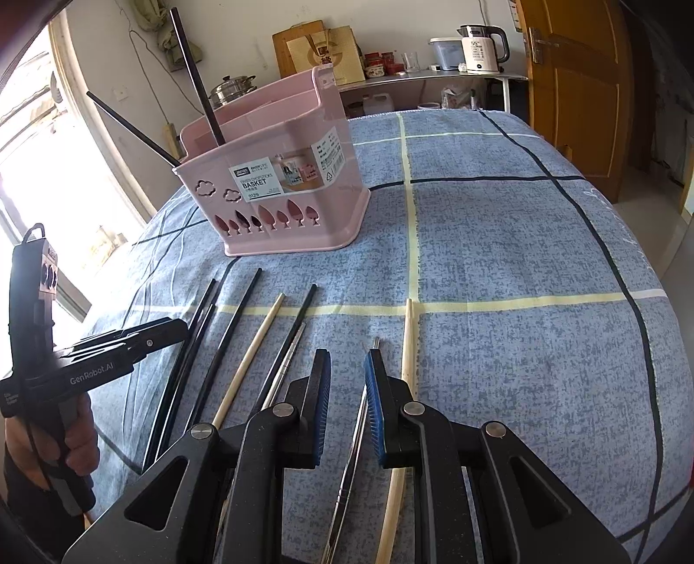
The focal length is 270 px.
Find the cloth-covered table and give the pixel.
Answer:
[520,260]

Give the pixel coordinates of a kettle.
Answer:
(482, 44)

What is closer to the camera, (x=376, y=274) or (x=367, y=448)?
(x=367, y=448)

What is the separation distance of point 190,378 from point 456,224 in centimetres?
23.8

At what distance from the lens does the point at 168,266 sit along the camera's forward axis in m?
0.292

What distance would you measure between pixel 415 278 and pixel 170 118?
1.734m

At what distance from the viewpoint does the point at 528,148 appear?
0.248 metres

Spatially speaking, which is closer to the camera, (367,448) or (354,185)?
(367,448)

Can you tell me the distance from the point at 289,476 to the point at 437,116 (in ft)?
1.742

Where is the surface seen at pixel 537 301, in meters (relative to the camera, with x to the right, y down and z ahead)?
(0.117, 0.006, 0.132)

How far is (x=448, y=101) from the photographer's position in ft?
3.460

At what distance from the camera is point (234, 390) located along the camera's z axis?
0.506 feet

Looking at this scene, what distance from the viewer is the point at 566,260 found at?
0.141 meters

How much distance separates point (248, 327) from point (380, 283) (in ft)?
0.331

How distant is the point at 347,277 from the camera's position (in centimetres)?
18.8

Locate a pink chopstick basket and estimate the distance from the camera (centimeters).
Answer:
(282,191), 18.7 centimeters

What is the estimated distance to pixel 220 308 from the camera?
8.16 inches

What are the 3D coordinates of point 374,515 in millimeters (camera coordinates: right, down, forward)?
(14, 104, 91)

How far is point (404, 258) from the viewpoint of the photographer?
18.7cm

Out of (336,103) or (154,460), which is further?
(336,103)

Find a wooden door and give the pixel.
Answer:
(572, 87)
